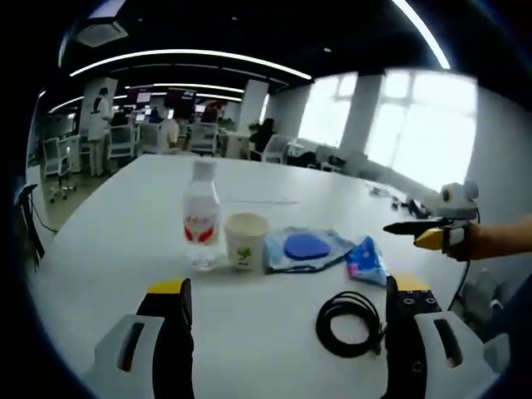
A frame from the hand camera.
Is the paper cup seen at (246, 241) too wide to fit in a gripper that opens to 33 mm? yes
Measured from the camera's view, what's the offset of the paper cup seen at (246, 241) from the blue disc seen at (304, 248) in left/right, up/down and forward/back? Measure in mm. 100 mm left, 38 mm up and 113 mm back
